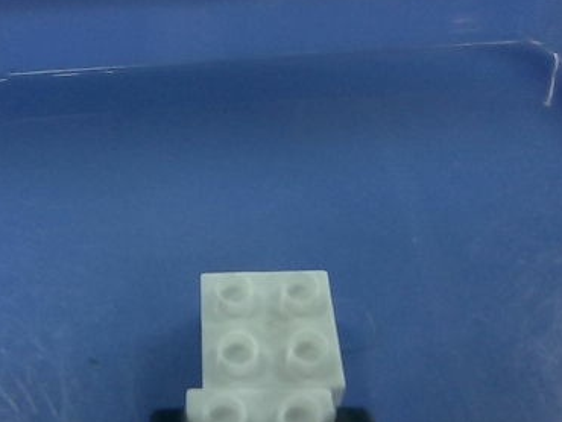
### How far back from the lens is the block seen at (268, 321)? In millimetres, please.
About 165 mm

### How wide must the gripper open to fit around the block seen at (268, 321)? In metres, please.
About 0.031 m

